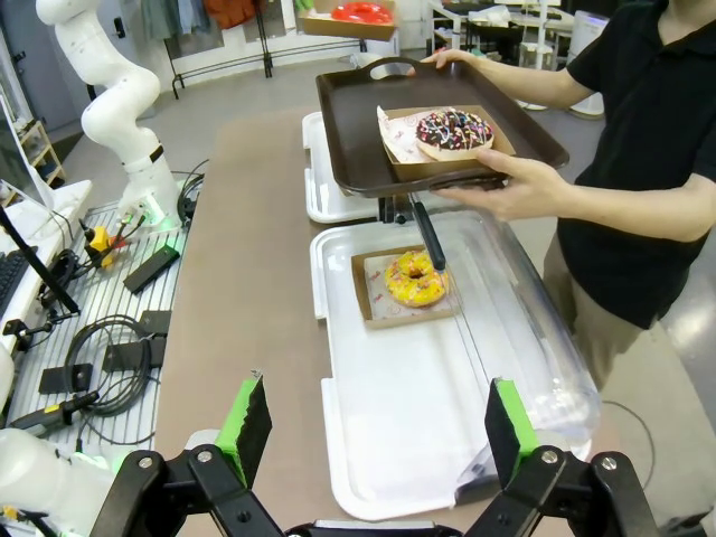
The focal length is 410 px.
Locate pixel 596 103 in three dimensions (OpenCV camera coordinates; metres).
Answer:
(1.958, -1.443, 2.725)

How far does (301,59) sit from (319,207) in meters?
3.818

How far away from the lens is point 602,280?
63.0 centimetres

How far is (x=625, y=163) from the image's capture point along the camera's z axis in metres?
0.490

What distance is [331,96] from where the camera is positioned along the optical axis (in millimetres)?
649

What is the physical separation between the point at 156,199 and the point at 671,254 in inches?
44.86

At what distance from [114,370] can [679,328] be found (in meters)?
2.117

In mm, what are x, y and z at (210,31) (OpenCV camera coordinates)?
(-1490, -2486, 3374)

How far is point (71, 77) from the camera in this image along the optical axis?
321.9 centimetres

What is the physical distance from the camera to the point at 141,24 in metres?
2.872

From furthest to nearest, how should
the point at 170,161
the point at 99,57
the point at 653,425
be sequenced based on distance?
the point at 170,161 → the point at 653,425 → the point at 99,57

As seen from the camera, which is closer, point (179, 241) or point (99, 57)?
point (99, 57)

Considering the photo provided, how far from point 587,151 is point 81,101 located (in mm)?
4948

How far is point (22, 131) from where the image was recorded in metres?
2.246

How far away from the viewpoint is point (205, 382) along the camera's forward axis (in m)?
0.531

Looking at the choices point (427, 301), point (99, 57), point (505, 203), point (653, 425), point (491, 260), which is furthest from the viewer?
point (653, 425)

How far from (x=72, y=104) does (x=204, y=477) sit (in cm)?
509.5

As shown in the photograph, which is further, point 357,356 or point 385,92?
point 385,92

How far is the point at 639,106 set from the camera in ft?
1.414

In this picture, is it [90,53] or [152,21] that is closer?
[90,53]

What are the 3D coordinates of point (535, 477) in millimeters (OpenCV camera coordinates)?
(45, 50, 88)

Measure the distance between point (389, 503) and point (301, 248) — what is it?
1.449ft

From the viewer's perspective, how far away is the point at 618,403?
50.35 inches
